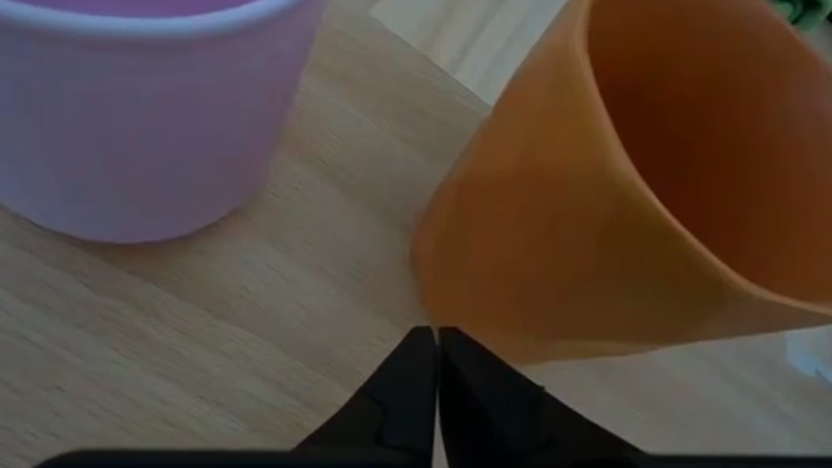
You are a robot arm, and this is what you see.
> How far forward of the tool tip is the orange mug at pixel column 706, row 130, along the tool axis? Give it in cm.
5.0 centimetres
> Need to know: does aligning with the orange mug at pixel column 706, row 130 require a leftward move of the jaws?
no
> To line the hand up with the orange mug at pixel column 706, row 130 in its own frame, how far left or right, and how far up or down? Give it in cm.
right: 7.6 centimetres, up: 4.3 centimetres
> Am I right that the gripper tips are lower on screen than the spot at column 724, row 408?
no
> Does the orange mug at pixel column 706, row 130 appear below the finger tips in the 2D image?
no
